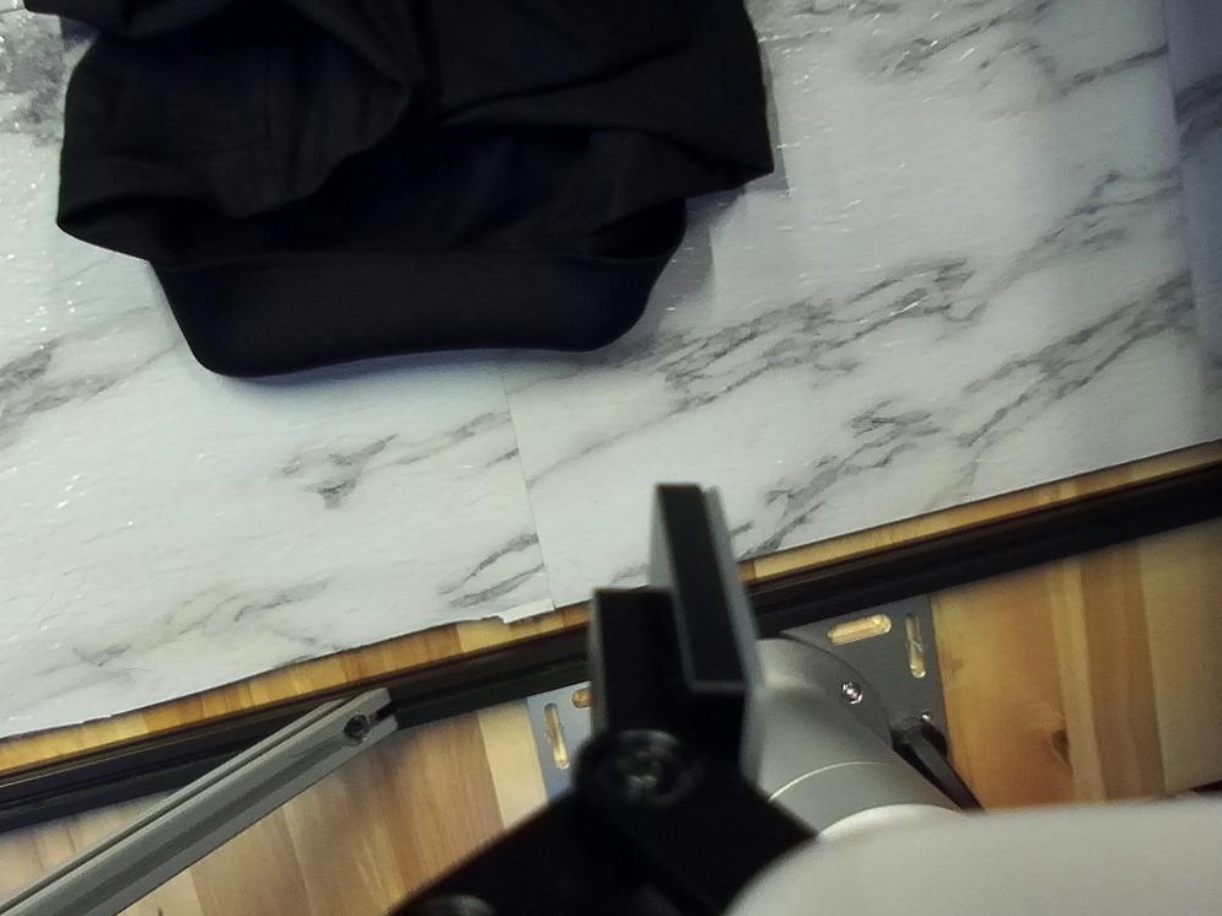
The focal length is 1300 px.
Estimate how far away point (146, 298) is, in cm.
50.4
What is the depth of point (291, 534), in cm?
53.1
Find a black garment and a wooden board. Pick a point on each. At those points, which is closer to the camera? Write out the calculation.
Black garment: at (416, 86), depth ≈ 47.7 cm
Wooden board: at (1162, 662), depth ≈ 61.1 cm
Depths: 47.7 < 61.1
Closer to the camera: black garment
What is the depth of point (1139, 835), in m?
0.08
